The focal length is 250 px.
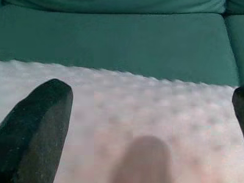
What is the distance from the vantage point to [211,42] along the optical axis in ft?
1.374

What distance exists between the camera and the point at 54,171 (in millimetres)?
89

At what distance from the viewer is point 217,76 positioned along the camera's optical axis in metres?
0.360

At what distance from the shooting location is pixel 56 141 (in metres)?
0.085

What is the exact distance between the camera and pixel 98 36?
451 millimetres

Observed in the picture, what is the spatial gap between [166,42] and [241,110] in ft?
1.117

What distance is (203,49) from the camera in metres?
0.409

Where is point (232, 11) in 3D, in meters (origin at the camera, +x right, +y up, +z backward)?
(0.234, 0.170, -0.510)

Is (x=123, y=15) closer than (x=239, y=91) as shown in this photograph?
No

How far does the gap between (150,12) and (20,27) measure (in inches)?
10.30

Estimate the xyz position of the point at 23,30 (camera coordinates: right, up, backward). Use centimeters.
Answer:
(-18.9, 11.7, -48.2)

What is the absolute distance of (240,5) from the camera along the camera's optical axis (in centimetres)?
49.8

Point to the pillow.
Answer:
[139, 114]

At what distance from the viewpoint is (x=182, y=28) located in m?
0.451

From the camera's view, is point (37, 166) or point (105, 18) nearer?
point (37, 166)

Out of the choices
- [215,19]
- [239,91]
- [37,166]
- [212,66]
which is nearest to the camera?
[37,166]

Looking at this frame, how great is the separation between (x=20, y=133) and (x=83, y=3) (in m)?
0.490

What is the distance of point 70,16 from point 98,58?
16.5 cm
